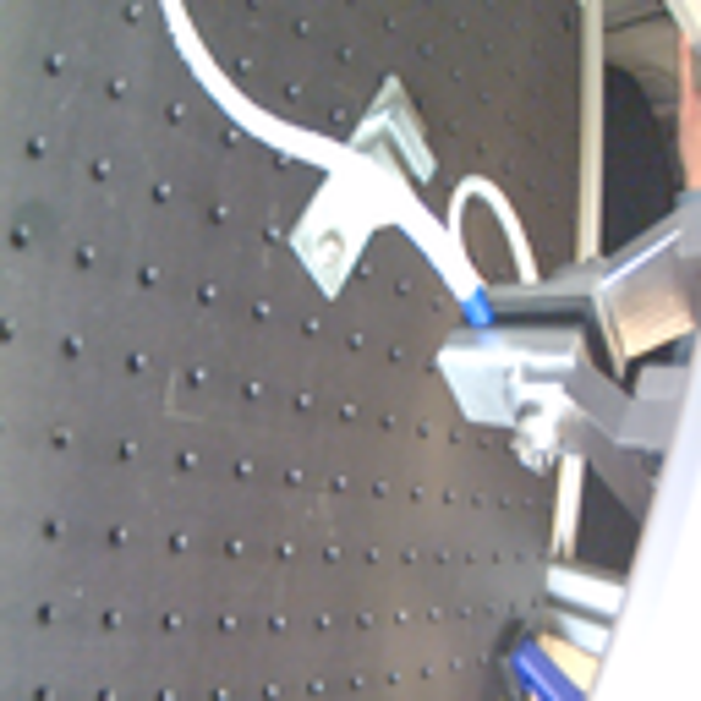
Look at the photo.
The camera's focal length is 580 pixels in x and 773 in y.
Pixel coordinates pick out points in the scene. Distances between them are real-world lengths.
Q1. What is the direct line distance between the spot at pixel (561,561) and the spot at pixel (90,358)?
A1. roughly 321 millimeters

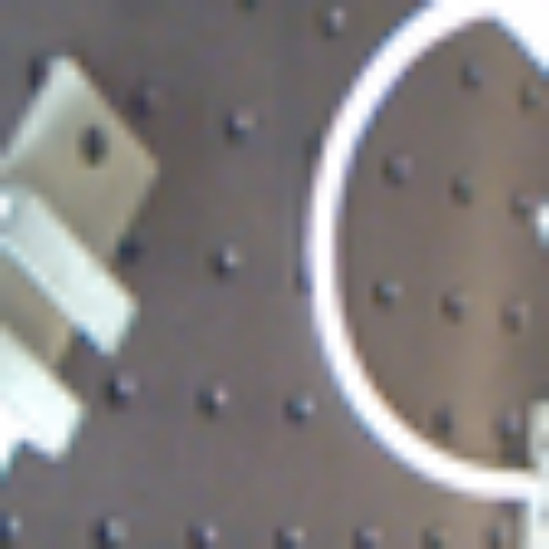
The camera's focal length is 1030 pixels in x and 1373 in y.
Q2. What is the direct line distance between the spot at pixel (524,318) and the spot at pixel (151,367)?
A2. roughly 125 millimeters

